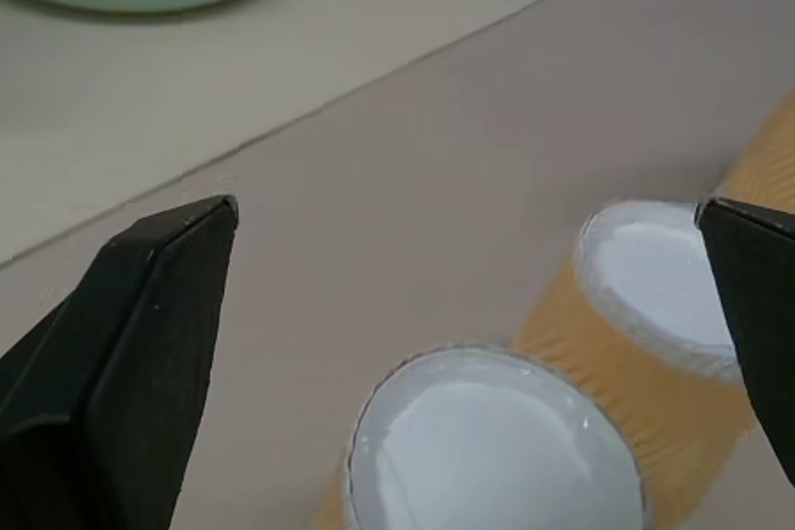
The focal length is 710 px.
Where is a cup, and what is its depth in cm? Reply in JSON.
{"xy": [484, 470], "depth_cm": 11.3}
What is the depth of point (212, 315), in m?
0.09
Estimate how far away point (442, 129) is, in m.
0.35
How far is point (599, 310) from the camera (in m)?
0.16
